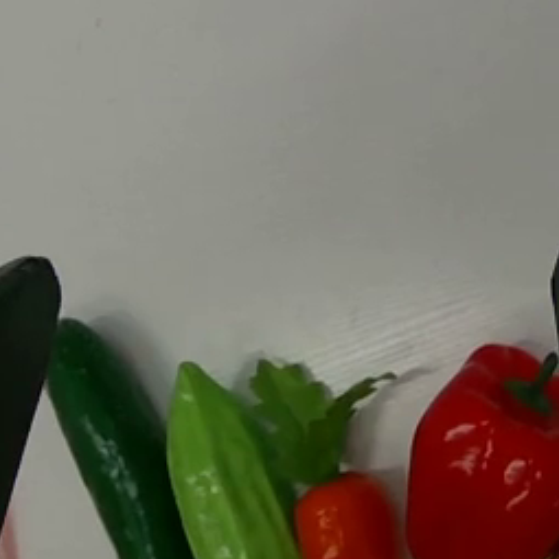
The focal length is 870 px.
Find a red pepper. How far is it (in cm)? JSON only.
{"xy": [500, 481], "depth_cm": 31.5}
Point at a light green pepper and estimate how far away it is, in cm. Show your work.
Position in the image: (233, 505)
Opposite edges: (187, 530), (286, 499)
Size in pixels = √((286 - 187)² + (530 - 499)²) = 104 px
True size ≈ 4.6 cm
Distance from the camera = focal length · true size / size in pixels = 870 · 4.6 / 104 = 38.5 cm
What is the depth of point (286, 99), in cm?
45.4
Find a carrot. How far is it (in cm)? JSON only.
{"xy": [345, 516], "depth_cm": 36.9}
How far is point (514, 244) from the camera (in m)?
0.394
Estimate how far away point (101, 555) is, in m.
0.449
